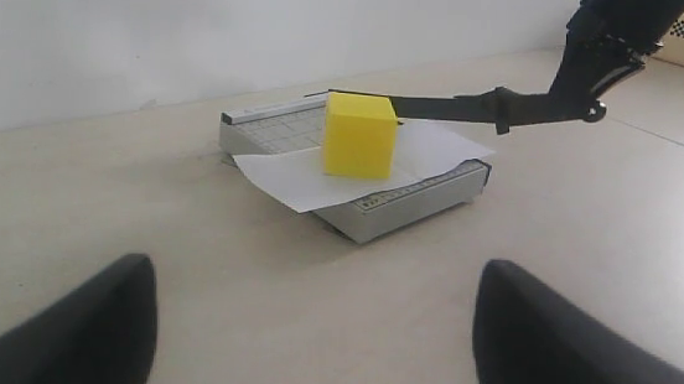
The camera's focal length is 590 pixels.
straight-line distance the blade at (440, 108) to the cube at (359, 134) (metres) = 0.128
the cube aperture needed (metres) = 0.064
